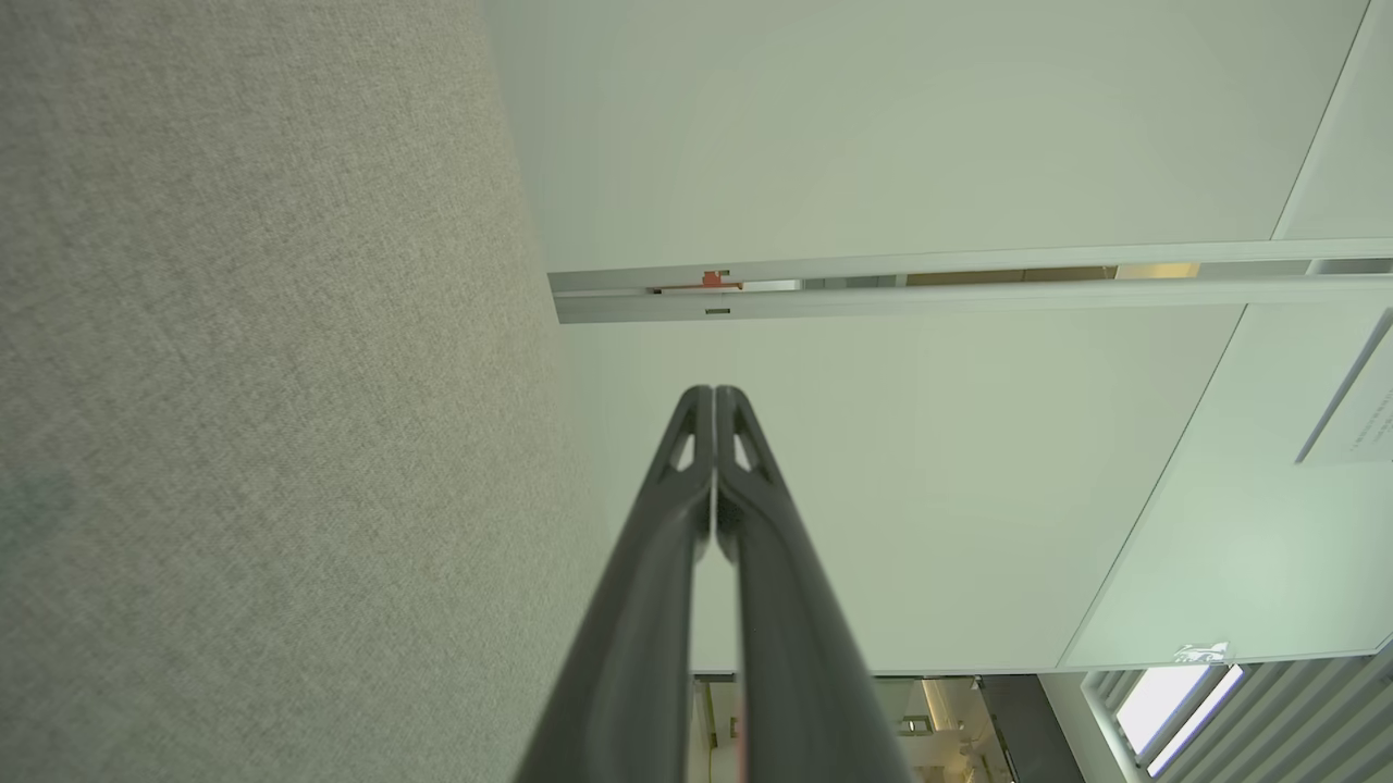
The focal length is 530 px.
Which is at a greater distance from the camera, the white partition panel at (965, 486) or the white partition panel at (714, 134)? the white partition panel at (965, 486)
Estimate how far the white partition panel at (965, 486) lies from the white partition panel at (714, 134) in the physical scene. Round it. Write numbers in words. seventy-one centimetres
